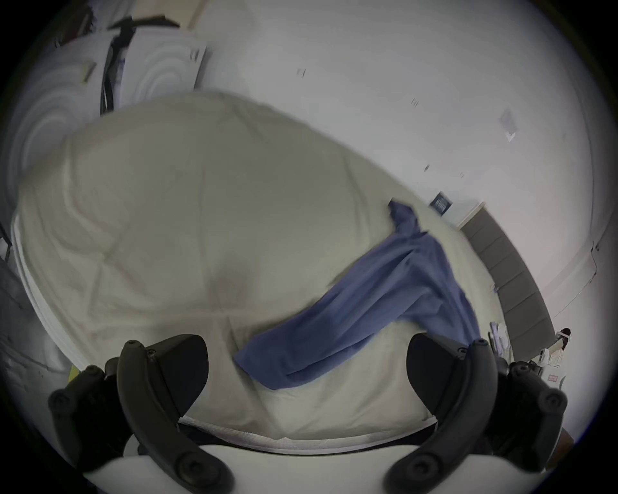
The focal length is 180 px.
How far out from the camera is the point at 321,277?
29.9 cm

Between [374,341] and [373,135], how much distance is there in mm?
1102

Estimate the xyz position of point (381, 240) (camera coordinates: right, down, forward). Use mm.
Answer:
(201, -21, 483)

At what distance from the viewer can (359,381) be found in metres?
0.202

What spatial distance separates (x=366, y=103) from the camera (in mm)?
805

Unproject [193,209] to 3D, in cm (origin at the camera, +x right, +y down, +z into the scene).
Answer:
(-19.1, -6.4, 26.0)

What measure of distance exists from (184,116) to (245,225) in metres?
0.617

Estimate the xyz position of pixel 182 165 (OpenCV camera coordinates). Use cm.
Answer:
(-27.5, -18.0, 30.9)

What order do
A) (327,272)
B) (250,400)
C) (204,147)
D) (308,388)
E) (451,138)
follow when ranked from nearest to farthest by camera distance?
(250,400) → (308,388) → (327,272) → (204,147) → (451,138)

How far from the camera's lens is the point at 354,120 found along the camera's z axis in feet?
2.911

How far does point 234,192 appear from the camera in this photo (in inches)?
13.02

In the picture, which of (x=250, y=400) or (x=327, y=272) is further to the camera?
(x=327, y=272)

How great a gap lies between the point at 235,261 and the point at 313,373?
178 mm

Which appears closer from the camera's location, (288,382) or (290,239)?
(288,382)

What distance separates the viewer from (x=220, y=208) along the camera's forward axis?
28.9cm

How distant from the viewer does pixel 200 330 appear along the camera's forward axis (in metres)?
0.164

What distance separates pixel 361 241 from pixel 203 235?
33.6cm

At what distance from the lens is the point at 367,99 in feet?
2.579

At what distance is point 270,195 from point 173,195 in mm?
198

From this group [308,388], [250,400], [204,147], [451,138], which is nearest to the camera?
[250,400]

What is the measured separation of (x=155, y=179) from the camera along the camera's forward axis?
252mm

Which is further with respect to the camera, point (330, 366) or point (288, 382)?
point (330, 366)

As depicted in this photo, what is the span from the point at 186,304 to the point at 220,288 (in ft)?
0.156
